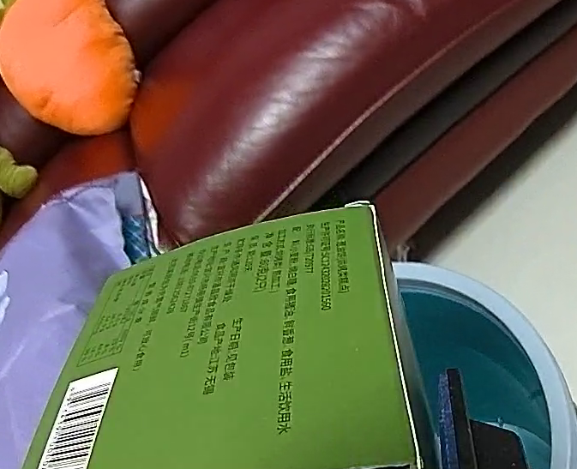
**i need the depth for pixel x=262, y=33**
683mm.

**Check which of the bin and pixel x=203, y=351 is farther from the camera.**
The bin.

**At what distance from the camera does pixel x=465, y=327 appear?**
298mm.

